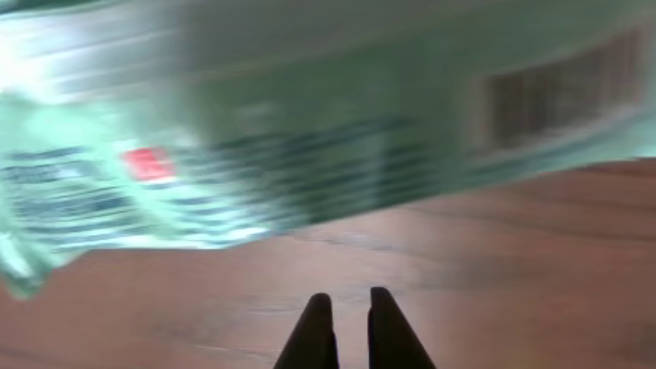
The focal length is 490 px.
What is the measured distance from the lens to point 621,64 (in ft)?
0.271

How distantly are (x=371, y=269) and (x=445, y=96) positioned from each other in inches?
2.20

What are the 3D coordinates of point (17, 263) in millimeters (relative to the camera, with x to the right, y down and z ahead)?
(-86, 22, 140)

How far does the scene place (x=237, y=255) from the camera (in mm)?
130

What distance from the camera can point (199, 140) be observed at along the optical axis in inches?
4.05

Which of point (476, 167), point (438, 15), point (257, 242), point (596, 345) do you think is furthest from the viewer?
point (596, 345)

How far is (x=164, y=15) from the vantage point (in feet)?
0.274

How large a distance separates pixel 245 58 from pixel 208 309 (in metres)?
0.087

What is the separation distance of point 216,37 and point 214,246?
2.37 inches

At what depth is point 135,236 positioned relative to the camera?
0.128 meters

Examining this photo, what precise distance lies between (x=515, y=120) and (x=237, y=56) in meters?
0.054

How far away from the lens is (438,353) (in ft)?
0.508

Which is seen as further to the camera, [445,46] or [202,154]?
[202,154]

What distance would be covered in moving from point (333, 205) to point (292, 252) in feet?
0.070

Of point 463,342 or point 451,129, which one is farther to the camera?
point 463,342

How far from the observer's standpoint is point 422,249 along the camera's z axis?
12.2 centimetres

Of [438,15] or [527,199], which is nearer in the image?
[438,15]

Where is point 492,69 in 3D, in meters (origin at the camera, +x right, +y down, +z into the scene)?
(0.029, -0.020, 0.085)

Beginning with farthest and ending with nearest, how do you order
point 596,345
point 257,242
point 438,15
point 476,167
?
1. point 596,345
2. point 257,242
3. point 476,167
4. point 438,15

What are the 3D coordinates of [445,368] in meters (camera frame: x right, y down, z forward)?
(0.038, 0.059, 0.161)

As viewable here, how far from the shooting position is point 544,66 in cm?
8.4

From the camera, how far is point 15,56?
0.092m

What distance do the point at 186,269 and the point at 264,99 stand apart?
2.49 inches
